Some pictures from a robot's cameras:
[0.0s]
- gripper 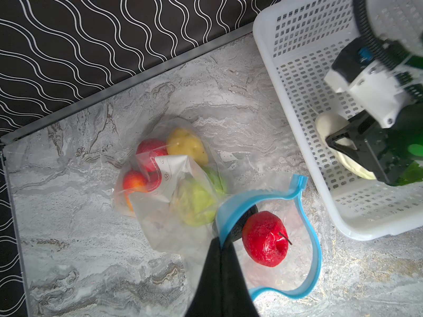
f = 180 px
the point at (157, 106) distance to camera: 393 mm.
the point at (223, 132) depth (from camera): 366 mm.
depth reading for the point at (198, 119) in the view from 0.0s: 377 mm.
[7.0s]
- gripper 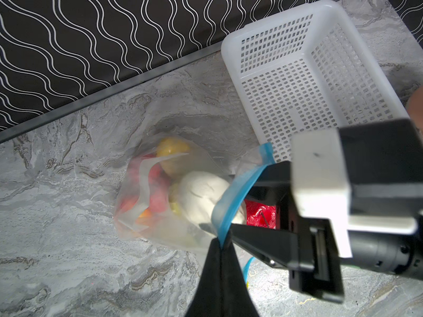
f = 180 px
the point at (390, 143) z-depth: 65 mm.
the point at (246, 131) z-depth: 402 mm.
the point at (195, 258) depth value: 371 mm.
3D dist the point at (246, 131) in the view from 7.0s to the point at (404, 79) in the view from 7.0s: 426 mm.
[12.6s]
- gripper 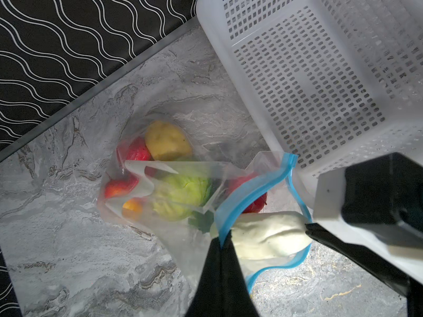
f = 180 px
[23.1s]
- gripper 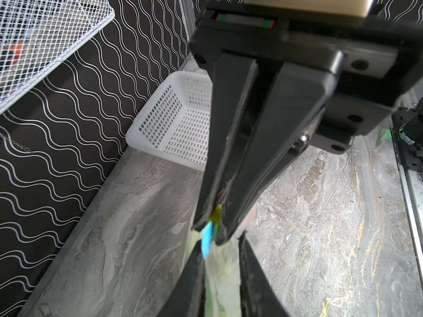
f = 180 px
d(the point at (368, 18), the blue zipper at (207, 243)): 110 mm.
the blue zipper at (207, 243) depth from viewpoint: 88 mm.
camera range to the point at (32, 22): 218 mm.
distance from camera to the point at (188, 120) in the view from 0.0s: 379 mm.
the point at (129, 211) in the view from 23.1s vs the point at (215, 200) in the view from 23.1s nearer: The point at (215, 200) in the view from 23.1s.
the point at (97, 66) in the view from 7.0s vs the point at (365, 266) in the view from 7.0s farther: The point at (97, 66) in the view from 7.0s.
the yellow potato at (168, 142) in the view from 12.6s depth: 343 mm.
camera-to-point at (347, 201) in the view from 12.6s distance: 79 mm.
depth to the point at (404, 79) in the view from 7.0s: 404 mm.
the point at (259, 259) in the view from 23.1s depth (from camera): 373 mm.
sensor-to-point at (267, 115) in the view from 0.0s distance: 356 mm.
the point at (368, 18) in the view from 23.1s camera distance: 60 mm.
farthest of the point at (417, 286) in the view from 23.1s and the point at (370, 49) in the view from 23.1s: The point at (417, 286) in the view from 23.1s.
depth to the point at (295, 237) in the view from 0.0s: 328 mm.
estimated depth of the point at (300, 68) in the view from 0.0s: 348 mm.
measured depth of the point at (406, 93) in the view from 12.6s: 256 mm.
